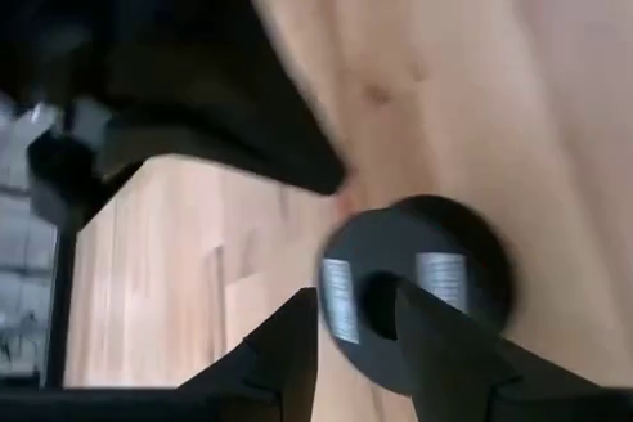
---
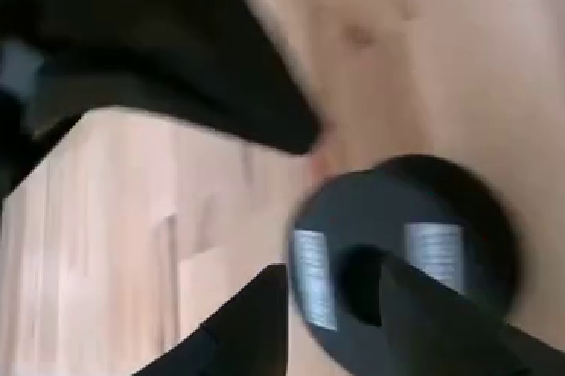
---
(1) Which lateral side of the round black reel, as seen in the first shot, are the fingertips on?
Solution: left
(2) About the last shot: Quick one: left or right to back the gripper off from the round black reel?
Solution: left
